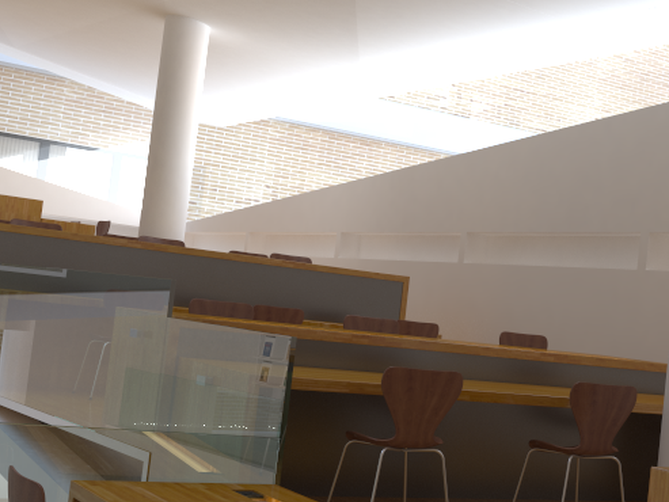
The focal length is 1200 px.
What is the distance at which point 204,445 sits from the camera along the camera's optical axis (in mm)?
4354

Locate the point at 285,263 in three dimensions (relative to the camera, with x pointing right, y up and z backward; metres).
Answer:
(-0.35, -0.09, -8.83)

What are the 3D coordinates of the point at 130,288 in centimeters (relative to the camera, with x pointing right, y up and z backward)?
(-96, -18, -577)

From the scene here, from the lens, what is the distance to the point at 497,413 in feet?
20.4

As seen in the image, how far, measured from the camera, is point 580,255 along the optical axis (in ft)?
29.7

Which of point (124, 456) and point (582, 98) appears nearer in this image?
point (124, 456)

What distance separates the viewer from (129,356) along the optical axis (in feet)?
18.7

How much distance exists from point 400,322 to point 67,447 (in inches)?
180

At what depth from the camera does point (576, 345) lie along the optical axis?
8.64 m

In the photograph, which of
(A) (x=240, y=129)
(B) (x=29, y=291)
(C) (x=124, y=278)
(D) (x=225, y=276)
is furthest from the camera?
(A) (x=240, y=129)

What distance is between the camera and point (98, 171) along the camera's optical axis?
51.3 feet

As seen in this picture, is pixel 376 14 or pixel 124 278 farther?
pixel 376 14

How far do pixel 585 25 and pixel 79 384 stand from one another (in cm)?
492

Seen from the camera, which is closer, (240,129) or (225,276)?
(225,276)

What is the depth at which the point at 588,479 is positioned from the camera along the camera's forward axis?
6.52 meters

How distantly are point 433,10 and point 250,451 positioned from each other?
5.73 meters

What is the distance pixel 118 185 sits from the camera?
15751 millimetres

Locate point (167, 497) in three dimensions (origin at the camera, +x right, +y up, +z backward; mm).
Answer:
(-537, -796, -3940)

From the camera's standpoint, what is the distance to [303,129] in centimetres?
1329

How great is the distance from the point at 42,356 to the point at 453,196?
4.61 m

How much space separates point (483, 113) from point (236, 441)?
6.36 m

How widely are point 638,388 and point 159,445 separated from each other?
341cm

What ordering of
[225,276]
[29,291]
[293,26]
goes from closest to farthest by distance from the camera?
[29,291] < [225,276] < [293,26]
